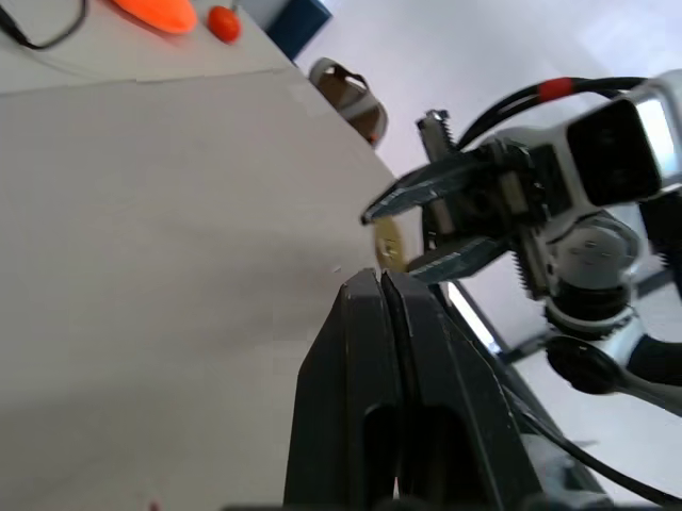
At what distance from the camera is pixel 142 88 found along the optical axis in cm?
34.7

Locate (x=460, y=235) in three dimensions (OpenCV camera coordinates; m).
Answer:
(0.056, -0.010, 0.198)

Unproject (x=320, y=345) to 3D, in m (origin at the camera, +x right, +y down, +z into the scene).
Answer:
(-0.004, 0.015, 0.072)

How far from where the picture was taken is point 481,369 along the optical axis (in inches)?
2.59

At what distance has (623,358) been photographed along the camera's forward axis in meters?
0.33

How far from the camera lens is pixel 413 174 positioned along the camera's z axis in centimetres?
17.2

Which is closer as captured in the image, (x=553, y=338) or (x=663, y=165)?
(x=663, y=165)

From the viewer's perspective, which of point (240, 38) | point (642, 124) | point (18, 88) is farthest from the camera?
point (240, 38)

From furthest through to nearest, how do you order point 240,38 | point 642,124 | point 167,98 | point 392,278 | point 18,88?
point 240,38 > point 167,98 > point 18,88 > point 642,124 > point 392,278

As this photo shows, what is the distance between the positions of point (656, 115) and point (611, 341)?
0.23 meters

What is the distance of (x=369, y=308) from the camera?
0.07 m

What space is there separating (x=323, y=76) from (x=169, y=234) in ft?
2.83

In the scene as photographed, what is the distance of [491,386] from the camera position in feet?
0.21

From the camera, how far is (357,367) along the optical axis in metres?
0.06

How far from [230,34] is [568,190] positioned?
0.49m

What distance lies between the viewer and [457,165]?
17.9cm

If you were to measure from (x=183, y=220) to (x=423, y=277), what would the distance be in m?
0.19

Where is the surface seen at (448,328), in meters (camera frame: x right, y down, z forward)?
(0.018, 0.012, 0.071)

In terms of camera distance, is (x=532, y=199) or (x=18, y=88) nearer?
(x=532, y=199)

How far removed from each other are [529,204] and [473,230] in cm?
2.7

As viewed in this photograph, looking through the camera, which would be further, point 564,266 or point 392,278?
point 564,266

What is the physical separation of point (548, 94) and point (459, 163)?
6.2 cm

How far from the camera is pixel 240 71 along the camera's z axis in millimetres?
512
